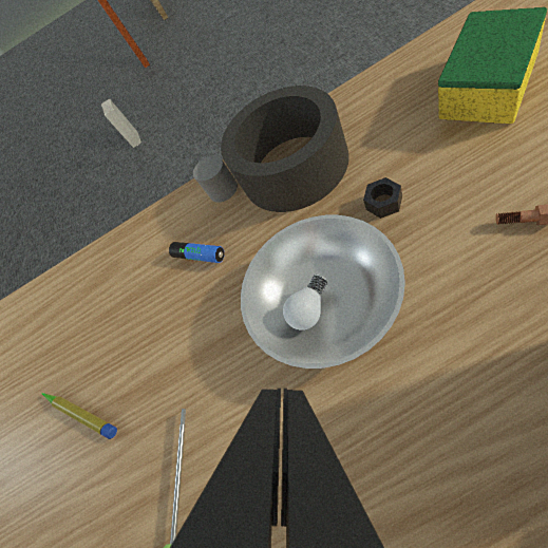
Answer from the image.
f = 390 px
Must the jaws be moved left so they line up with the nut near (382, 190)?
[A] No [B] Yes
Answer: [A] No
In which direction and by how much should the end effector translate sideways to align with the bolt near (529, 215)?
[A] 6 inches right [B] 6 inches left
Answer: [A] 6 inches right
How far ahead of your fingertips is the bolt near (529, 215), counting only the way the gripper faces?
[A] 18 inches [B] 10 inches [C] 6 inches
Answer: [C] 6 inches
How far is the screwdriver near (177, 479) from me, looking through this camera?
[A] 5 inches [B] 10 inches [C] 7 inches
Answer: [B] 10 inches
